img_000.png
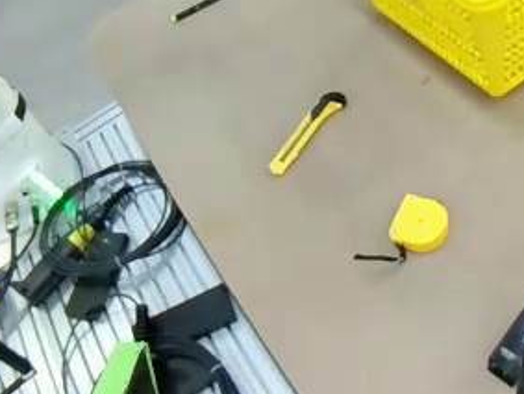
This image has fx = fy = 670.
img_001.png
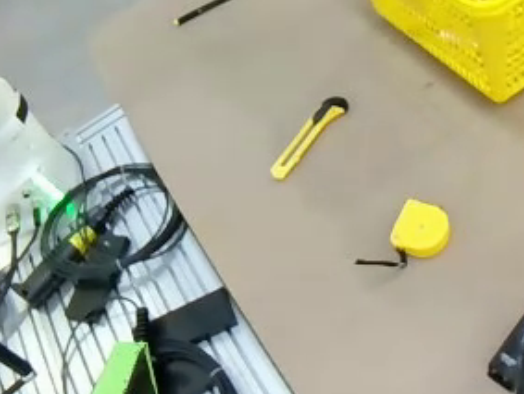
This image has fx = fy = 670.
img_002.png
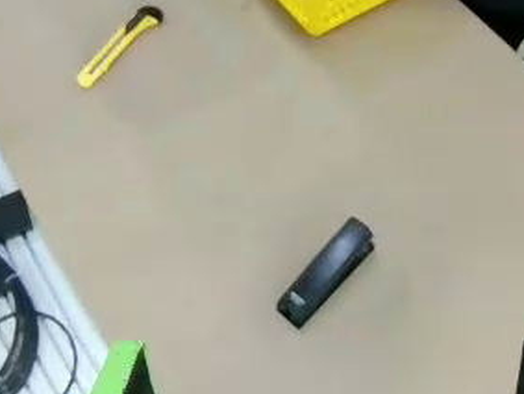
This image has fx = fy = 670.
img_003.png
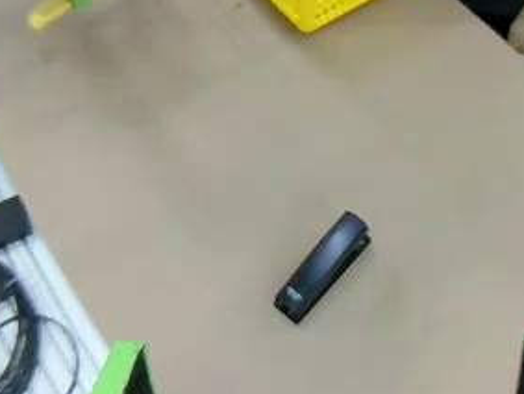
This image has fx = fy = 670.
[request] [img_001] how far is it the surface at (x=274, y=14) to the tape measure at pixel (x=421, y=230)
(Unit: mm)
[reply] 508 millimetres
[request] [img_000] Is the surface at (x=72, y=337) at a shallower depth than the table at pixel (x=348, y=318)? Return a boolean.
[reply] false
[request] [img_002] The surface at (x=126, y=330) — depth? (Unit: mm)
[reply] 666 millimetres
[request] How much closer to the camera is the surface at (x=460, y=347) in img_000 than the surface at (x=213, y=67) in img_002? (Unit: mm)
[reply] 175 millimetres
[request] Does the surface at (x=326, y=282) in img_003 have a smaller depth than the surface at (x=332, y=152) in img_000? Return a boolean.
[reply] true
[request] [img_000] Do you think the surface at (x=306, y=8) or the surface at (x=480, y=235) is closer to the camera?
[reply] the surface at (x=480, y=235)
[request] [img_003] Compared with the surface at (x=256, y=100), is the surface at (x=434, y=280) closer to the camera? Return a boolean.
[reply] true
